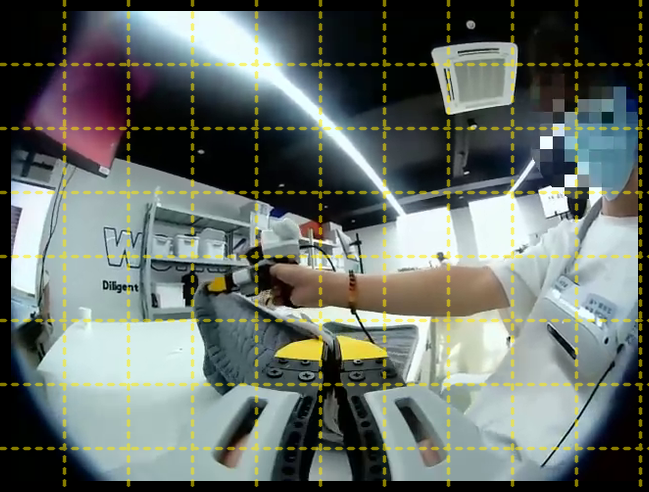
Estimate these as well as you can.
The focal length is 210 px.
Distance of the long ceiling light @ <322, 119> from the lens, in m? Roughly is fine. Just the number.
1.9
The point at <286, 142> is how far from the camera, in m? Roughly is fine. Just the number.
2.6
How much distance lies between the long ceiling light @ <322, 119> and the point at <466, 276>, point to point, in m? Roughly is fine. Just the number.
2.1
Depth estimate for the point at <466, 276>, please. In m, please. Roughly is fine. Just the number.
0.3
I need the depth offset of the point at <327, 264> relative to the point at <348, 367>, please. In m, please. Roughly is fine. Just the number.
4.5
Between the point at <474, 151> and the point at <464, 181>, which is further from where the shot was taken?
point at <464, 181>
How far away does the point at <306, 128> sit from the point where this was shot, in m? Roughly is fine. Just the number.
2.4
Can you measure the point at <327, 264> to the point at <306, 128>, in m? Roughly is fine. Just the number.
2.9
